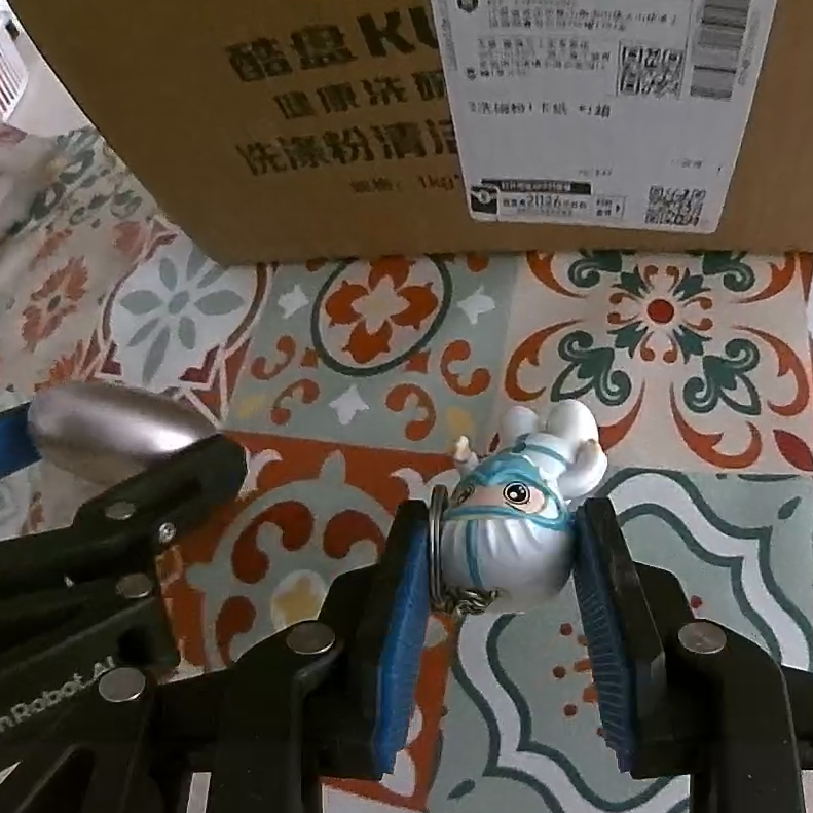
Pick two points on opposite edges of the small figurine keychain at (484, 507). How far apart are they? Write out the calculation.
True span ≈ 2.6 cm
Opposite edges: (430, 509), (574, 506)
Span in pixels = √((574 − 430)² + (509 − 506)²) = 144 px
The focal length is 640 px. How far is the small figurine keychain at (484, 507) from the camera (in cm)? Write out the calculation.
Distance from the camera = focal length × true span ÷ span in pixels = 640 × 2.6 ÷ 144 = 11.6 cm
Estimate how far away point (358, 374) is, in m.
0.20
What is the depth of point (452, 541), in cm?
10.7
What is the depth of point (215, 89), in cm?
14.9
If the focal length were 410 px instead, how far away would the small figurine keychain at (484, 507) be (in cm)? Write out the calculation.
Distance from the camera = focal length × true span ÷ span in pixels = 410 × 2.6 ÷ 144 = 7.4 cm
